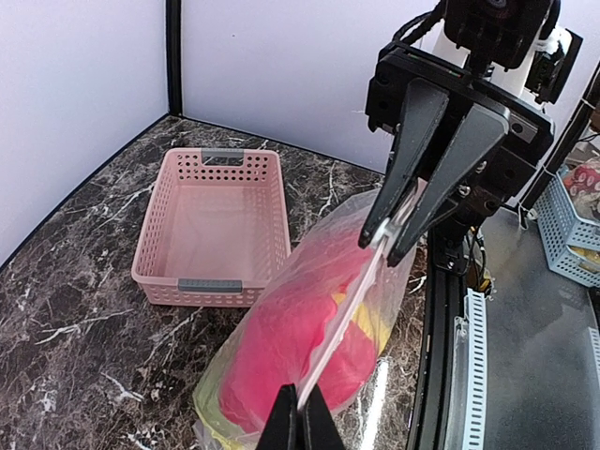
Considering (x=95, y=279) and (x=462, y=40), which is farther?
(x=95, y=279)

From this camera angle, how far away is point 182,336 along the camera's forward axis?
1.339ft

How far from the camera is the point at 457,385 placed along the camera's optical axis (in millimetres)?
396

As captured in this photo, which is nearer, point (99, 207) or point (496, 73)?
point (496, 73)

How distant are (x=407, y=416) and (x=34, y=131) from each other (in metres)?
0.760

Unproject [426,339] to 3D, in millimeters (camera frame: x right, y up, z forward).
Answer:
(208, -177, 450)

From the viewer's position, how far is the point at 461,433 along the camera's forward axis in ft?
1.129

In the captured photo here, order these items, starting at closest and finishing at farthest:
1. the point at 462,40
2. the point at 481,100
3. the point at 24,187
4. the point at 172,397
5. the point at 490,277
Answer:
the point at 462,40
the point at 481,100
the point at 172,397
the point at 24,187
the point at 490,277

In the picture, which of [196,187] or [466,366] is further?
[196,187]

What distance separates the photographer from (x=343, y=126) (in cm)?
75.4

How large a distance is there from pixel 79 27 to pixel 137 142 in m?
0.318

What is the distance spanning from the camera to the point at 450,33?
102 mm

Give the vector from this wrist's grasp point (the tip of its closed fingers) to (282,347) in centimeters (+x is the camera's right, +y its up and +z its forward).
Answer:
(-0.7, 0.0, 4.3)

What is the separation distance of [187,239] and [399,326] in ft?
1.226

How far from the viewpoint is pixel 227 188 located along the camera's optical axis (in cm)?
62.1

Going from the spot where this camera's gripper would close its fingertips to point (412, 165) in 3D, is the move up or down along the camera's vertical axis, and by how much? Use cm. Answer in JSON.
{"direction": "up", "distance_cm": 7.9}

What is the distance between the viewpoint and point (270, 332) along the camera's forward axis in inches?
5.58

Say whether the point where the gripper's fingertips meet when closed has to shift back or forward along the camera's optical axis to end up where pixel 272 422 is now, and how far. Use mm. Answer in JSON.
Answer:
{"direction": "back", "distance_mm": 23}

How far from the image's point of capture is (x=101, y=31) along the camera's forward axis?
49.5 cm

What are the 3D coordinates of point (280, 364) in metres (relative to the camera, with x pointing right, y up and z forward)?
(-0.005, -0.061, 0.134)

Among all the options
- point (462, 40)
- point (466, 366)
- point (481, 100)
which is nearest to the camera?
point (462, 40)

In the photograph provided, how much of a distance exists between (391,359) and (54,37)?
0.778m

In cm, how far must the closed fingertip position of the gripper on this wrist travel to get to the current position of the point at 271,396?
4.9

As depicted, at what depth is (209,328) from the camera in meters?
0.423

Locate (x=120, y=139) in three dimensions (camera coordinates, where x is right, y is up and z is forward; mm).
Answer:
(-417, 211, 686)

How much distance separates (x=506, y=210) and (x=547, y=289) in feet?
0.819

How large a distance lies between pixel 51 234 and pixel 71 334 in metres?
0.219
